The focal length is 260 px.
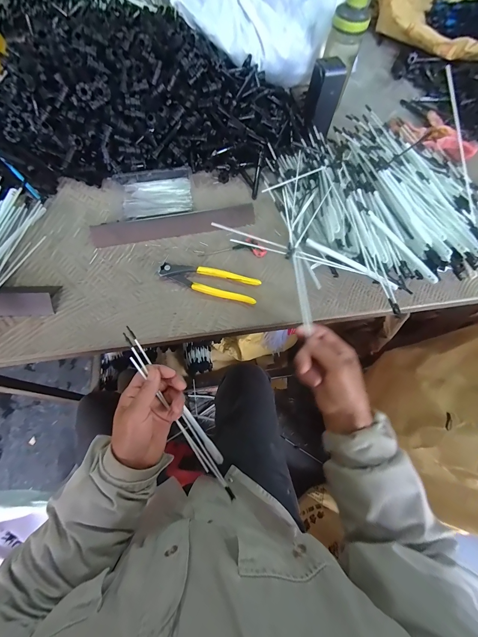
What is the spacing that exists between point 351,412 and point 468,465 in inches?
16.61

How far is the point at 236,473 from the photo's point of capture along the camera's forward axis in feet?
1.65

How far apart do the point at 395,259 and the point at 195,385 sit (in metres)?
0.82

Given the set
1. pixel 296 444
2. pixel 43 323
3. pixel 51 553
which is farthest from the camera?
pixel 296 444

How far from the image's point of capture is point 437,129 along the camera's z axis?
629mm

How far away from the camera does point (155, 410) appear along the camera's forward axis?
12.86 inches

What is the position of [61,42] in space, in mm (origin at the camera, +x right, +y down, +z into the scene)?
(-310, -483, 463)

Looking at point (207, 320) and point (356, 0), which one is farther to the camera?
point (356, 0)

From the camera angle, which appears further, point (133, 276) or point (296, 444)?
point (296, 444)

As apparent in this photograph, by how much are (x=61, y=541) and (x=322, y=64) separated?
0.81 m

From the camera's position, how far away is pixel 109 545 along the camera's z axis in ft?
0.91

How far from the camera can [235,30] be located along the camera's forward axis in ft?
1.85

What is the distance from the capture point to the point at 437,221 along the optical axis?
41.1cm

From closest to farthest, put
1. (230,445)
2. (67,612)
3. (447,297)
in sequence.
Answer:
(67,612), (447,297), (230,445)

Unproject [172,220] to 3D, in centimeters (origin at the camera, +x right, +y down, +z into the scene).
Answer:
(-12.2, -17.9, 48.3)

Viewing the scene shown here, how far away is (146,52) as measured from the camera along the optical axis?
50.2 cm

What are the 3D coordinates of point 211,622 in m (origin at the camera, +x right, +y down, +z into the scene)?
(-0.018, 0.200, 0.174)

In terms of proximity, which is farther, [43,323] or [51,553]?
[43,323]

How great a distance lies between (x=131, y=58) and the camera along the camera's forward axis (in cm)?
50.5

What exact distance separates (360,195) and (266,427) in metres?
0.48

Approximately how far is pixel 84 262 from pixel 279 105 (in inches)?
22.94

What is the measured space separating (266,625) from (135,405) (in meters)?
0.20

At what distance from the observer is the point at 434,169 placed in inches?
18.38
